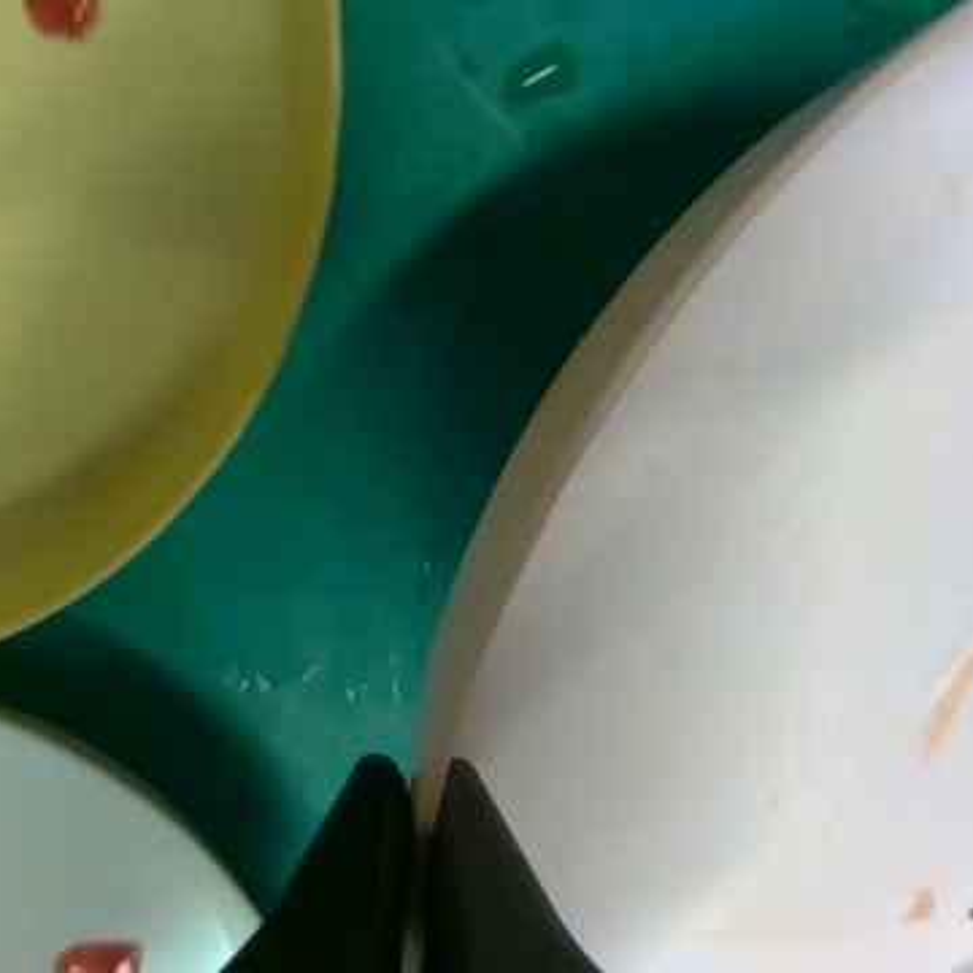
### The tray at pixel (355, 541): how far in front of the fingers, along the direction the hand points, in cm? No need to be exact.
About 7 cm

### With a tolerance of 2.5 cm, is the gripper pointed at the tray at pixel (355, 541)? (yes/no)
Yes

